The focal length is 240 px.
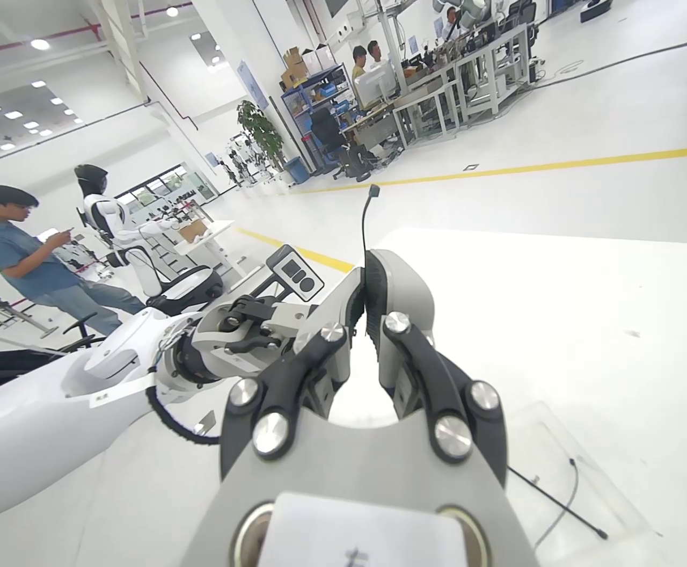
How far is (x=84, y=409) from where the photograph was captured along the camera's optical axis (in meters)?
0.192

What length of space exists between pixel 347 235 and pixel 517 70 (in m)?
3.504

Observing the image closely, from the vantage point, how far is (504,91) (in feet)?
10.676

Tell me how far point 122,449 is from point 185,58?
7328 mm

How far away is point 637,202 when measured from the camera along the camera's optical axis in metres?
1.286

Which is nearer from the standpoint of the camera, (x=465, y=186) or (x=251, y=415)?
(x=251, y=415)

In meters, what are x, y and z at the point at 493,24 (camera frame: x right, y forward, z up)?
(1.624, 3.000, 3.017)

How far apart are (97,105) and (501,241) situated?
7920 mm

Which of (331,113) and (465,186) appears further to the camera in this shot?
(331,113)

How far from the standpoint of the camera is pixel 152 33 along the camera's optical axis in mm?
4921

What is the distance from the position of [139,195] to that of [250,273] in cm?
449.5

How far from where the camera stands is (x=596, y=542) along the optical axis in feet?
0.614

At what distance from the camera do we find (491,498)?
0.047m

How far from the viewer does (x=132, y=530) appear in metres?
1.090

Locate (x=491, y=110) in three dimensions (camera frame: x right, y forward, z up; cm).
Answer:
(185.6, 346.8, 225.0)

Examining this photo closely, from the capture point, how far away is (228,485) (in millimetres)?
48

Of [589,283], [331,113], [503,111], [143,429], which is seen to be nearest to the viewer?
[589,283]

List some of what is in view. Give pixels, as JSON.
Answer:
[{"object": "black zip tie", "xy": [374, 191]}, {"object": "clear tray", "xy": [617, 483]}]
